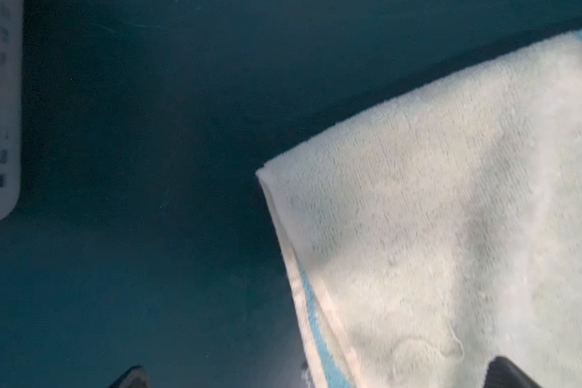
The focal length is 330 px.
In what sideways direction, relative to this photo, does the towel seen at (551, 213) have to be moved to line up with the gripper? left
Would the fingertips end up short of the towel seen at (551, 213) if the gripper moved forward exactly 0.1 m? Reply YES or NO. NO
